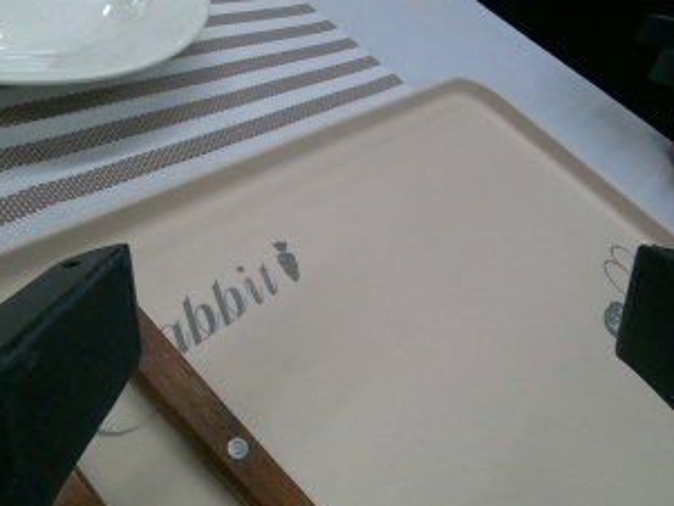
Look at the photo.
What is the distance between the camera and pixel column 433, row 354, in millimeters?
204 mm
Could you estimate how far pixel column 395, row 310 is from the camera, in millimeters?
211 mm
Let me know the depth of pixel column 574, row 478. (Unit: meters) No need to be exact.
0.19 m
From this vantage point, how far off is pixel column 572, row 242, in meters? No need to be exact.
0.30 m
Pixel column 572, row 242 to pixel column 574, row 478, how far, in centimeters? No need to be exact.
15 cm
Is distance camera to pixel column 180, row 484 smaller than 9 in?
yes
